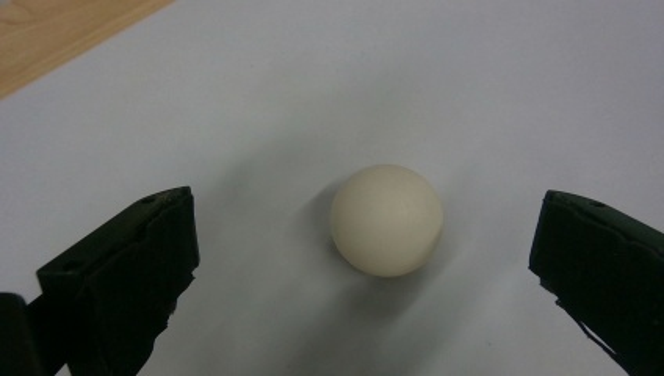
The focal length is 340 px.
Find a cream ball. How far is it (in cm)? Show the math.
Pixel: (386, 220)
Opposite edges: (329, 220), (442, 220)
Size in pixels = 442 − 329 = 113 px
Real size ≈ 3.9 cm
Distance from the camera = focal length × real size / size in pixels = 340 × 3.9 / 113 = 11.7 cm
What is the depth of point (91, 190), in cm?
14.8
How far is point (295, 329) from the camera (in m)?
0.128
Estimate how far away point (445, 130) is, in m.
0.160
